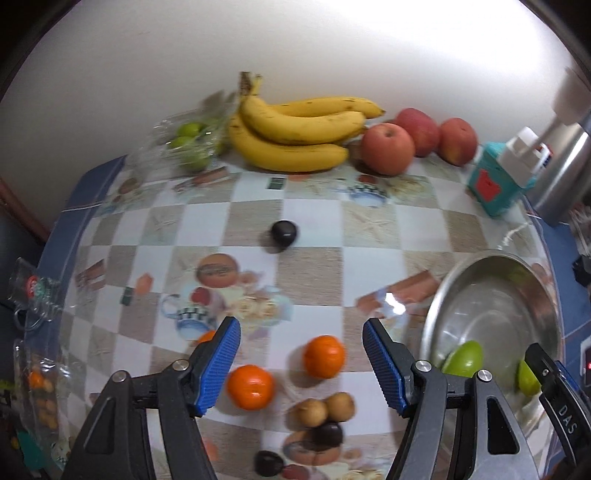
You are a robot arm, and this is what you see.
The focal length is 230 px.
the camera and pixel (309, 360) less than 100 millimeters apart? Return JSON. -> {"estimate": false}
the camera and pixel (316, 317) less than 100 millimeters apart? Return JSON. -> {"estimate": false}
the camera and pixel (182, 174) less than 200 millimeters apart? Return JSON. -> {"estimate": false}
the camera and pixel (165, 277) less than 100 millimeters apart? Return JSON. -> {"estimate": false}
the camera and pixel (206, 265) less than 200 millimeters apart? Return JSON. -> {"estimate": false}
